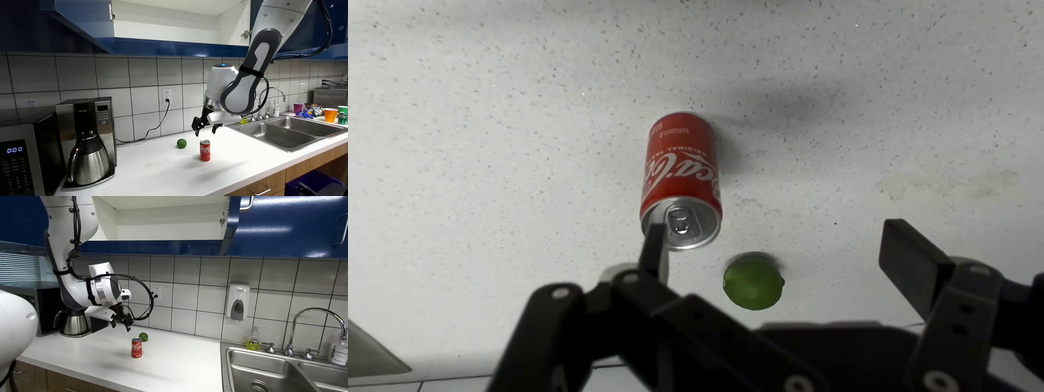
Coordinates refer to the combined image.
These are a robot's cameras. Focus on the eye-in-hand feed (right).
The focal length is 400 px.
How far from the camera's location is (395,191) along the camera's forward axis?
37.5 cm

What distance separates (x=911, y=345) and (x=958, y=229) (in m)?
0.405

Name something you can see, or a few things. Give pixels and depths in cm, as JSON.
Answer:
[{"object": "can", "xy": [680, 158], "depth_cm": 28.0}]

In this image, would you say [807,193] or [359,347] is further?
[359,347]

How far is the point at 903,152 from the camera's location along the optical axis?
35.3 centimetres

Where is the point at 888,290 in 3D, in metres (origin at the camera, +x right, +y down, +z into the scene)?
(0.237, 0.119, 0.501)

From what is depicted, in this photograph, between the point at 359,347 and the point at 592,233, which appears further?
the point at 359,347

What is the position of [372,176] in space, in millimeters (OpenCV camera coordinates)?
(-296, -18, 362)

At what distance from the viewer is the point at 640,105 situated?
318mm

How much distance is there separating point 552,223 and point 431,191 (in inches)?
4.41

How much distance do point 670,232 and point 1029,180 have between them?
34.7 cm

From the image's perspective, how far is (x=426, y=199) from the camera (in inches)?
15.04

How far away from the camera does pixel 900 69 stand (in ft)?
0.984

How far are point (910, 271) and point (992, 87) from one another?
0.844 ft

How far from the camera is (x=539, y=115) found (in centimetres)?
32.1

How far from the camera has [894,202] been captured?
0.395 metres

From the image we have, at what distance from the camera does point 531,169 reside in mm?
360

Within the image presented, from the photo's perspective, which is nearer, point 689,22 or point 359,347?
point 689,22
